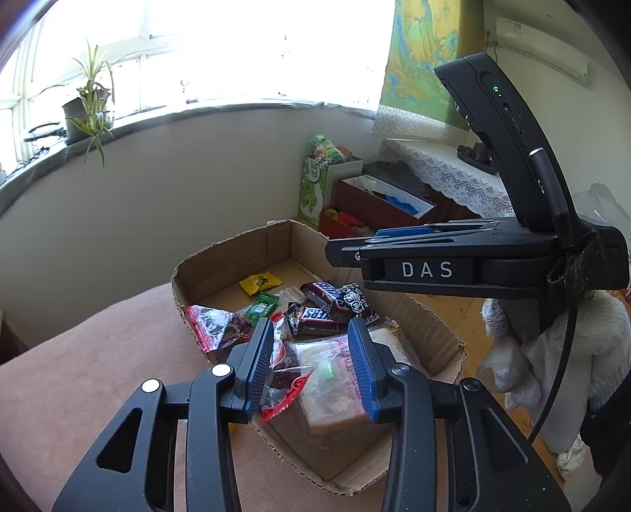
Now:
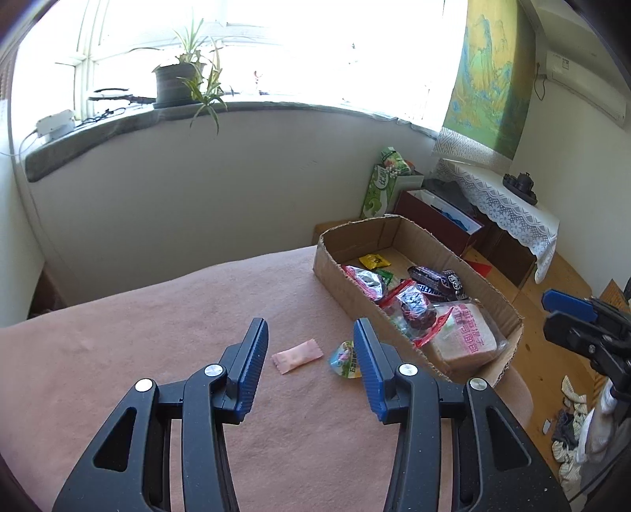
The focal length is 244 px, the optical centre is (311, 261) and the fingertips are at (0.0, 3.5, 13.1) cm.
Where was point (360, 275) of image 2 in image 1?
[203, 318]
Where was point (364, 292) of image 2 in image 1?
[199, 343]
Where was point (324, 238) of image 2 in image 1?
[179, 270]
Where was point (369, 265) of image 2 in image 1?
[250, 289]
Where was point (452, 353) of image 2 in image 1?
[332, 414]
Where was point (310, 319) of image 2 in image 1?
[175, 365]
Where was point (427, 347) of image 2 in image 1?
[285, 414]
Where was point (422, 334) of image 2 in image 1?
[278, 400]
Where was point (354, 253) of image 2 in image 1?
[234, 275]
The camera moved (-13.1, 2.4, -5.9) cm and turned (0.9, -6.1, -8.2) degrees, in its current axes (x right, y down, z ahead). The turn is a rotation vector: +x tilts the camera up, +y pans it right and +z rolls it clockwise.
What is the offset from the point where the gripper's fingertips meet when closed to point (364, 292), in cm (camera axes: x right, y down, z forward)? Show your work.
Same point in image 1: (199, 343)
Lens distortion: too large to triangulate
Estimated depth ≈ 23.4 cm
Right of the camera ≈ 5.3 cm
Down from the camera ≈ 3.0 cm
Offset = (right, down, depth) − fingertips = (5.3, 3.0, 23.4) − (0.0, 3.5, 13.1) = (5.3, -0.5, 10.3) cm
Between the fingers? no
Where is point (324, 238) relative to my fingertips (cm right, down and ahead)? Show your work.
Same point in image 1: (179, 270)
Lens distortion: too large to triangulate
Estimated depth ≈ 30.8 cm
Right of the camera = (x − centre x) × depth / focal length = (324 − 311) × 30.8 / 244 = 1.6 cm
Down from the camera = (y − centre y) × depth / focal length = (238 − 261) × 30.8 / 244 = -2.9 cm
Offset = (right, down, depth) − fingertips = (1.6, -2.9, 30.8) − (0.0, 3.5, 13.1) = (1.6, -6.4, 17.7) cm
Between the fingers? no
